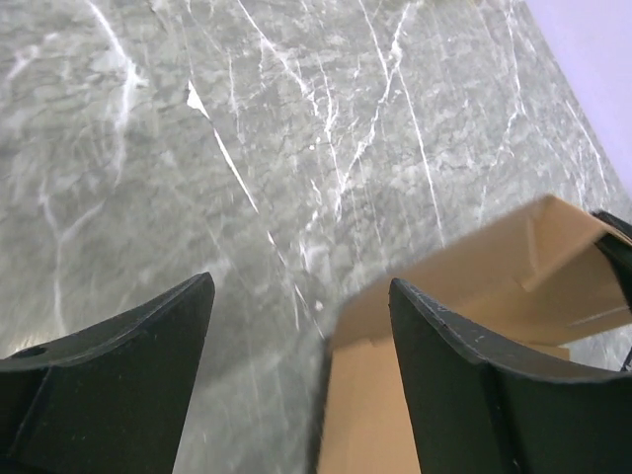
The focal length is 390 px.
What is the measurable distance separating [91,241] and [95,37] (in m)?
0.13

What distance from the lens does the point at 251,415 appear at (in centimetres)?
22.2

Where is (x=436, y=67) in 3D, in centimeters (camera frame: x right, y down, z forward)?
(13.4, -18.8, 41.9)

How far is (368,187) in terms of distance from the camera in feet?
1.04

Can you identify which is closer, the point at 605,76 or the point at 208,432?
the point at 208,432

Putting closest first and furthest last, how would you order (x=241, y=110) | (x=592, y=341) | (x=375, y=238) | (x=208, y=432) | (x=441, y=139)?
(x=208, y=432) < (x=241, y=110) < (x=375, y=238) < (x=441, y=139) < (x=592, y=341)

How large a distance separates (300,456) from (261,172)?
18.4cm

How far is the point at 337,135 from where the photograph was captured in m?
0.32

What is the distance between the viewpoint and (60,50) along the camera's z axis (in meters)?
0.22

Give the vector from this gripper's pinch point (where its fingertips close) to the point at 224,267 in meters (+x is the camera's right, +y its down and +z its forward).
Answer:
(-0.049, -0.001, 0.089)

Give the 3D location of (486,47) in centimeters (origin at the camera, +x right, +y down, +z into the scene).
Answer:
(22.0, -24.6, 49.1)

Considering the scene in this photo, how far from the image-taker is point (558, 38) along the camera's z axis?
24.21 inches

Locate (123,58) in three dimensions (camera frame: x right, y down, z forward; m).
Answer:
(-0.120, -0.114, 0.241)

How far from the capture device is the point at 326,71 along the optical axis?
13.00 inches

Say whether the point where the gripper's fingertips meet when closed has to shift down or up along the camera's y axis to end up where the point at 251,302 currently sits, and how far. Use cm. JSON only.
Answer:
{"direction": "down", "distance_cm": 2.2}

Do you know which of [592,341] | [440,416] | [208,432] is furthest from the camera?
[592,341]

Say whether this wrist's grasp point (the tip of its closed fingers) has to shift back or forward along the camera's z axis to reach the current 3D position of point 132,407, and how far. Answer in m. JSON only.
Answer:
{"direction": "back", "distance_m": 0.062}

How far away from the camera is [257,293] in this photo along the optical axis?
0.24m

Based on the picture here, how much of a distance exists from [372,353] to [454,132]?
270 millimetres

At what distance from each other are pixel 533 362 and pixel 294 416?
192mm

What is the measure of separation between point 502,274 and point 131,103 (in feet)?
0.76

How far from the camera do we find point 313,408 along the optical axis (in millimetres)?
242

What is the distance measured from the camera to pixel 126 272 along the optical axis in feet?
0.69

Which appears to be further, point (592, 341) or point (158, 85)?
point (592, 341)

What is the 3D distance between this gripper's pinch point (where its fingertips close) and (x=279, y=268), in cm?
10.9

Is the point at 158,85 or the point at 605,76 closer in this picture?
the point at 158,85

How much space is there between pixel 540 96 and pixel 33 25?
0.58 meters
